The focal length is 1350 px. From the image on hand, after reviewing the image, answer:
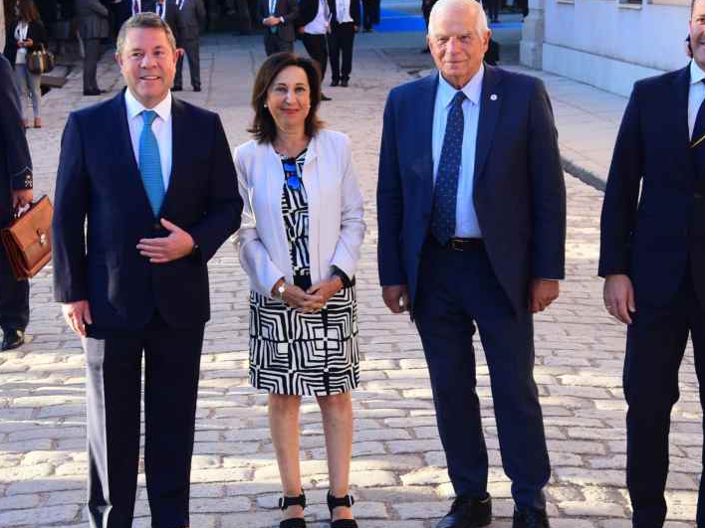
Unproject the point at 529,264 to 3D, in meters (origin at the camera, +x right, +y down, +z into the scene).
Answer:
(0.59, 0.00, 4.52)

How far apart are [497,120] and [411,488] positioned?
1585 mm

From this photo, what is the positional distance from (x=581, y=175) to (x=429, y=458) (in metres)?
8.56

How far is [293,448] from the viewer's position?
4740 mm

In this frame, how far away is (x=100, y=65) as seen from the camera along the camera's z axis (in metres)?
30.3

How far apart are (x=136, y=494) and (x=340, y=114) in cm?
1417

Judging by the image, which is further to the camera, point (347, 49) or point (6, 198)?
point (347, 49)

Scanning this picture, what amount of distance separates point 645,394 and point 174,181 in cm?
169

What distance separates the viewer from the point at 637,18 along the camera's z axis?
19966 millimetres

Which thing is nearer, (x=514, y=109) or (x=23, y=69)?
(x=514, y=109)

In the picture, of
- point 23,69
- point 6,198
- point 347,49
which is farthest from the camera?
point 347,49

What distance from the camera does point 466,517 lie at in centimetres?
472

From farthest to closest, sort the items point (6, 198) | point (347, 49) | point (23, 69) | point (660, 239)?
point (347, 49)
point (23, 69)
point (6, 198)
point (660, 239)

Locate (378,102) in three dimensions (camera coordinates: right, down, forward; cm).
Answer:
(40, -245, 2053)

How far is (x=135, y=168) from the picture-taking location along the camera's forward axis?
4.39m

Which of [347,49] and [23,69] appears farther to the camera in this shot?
[347,49]

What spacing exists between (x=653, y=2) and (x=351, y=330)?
1583 cm

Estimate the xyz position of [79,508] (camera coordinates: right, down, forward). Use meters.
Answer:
(-1.04, 0.93, 5.10)

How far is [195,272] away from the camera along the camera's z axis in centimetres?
449

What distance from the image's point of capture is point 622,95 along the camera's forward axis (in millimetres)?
20437

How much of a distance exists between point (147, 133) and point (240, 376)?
2.78 metres

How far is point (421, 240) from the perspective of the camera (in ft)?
14.8

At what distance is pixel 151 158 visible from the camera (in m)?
4.43
